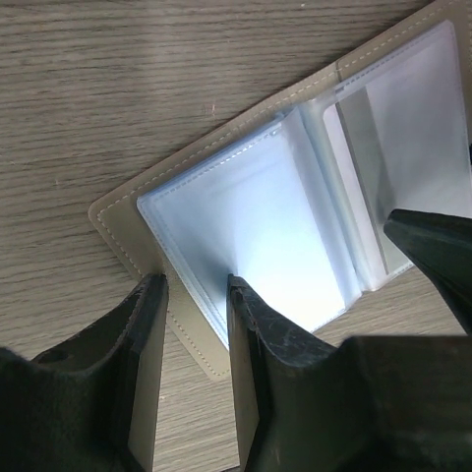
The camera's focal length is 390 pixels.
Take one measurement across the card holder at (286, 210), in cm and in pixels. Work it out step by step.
Actual span ≈ 13.7 cm
Edge pixels: (187, 287), (467, 121)
Span in pixels = √((467 - 187)² + (287 - 121)²) = 326 px
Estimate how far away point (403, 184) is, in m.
0.159
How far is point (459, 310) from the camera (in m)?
0.141
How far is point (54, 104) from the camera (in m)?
0.119
